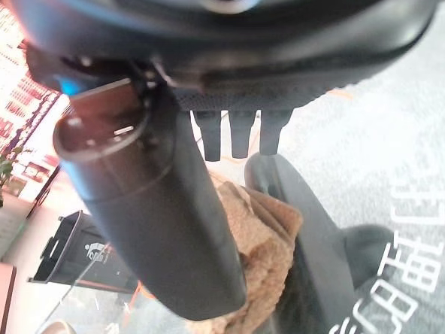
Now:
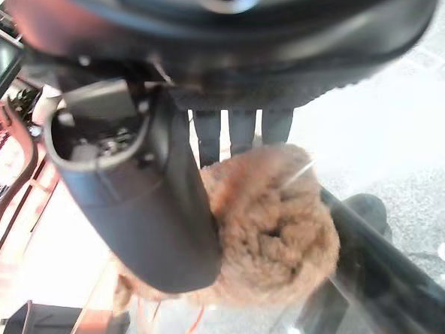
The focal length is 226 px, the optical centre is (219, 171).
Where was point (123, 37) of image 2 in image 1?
on the gripper
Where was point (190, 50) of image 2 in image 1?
on the gripper
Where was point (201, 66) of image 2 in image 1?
on the gripper
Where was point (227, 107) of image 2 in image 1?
on the gripper
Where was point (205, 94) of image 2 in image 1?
on the gripper
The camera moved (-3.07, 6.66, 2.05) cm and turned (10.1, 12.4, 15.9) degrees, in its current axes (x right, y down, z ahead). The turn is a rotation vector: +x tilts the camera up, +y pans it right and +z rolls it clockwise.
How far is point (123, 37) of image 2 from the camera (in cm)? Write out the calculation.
In image 1: it moves with the camera, so can't triangulate
Depth by eye ≈ 4.3 cm
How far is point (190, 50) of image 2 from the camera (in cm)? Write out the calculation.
In image 1: it moves with the camera, so can't triangulate
Depth by eye ≈ 4.6 cm
